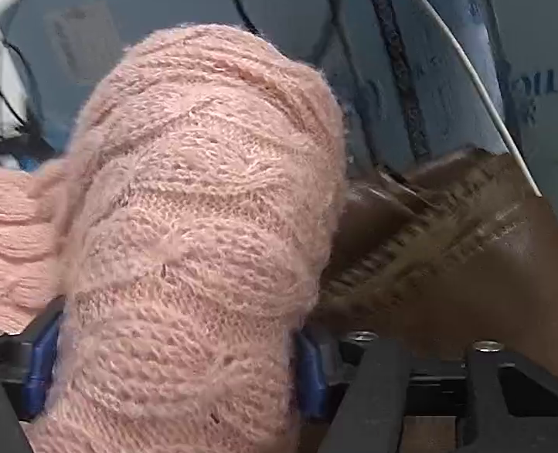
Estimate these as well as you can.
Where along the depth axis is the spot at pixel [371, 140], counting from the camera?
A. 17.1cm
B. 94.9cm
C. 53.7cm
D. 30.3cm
D
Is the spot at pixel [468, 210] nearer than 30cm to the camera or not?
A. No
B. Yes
B
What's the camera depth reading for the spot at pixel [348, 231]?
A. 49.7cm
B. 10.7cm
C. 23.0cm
C
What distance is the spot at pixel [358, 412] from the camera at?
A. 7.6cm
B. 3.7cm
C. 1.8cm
A
